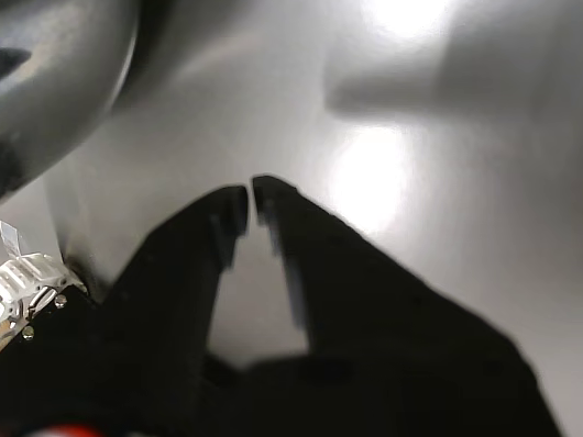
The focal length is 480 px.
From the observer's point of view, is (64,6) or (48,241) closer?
(64,6)

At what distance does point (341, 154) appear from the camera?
0.144 metres

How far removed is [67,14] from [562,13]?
0.409 ft

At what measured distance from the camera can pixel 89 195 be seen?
237mm

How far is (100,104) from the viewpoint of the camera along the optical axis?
14.8cm

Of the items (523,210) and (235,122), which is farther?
(235,122)

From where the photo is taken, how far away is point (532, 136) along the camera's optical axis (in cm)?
10.8

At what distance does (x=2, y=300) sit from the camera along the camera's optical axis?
24.0cm

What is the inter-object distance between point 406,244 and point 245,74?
0.244ft

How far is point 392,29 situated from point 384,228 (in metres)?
0.065

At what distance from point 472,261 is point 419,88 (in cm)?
5.6

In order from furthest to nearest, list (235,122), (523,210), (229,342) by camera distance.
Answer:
(229,342)
(235,122)
(523,210)

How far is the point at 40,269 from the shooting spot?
272 mm

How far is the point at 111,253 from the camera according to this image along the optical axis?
0.259 metres

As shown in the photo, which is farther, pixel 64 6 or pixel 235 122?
pixel 235 122

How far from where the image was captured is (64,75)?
0.117 m

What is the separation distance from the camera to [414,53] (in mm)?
114

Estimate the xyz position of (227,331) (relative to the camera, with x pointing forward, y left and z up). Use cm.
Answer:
(23.9, 3.3, -5.8)

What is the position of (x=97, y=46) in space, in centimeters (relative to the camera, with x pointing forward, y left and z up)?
(12.3, 5.7, 5.2)

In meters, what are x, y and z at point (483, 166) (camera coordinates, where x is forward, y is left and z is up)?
(0.120, -0.052, 0.015)

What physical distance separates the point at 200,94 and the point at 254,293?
0.304 ft

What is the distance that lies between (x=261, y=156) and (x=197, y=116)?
0.094ft

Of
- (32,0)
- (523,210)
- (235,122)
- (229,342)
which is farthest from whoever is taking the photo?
(229,342)
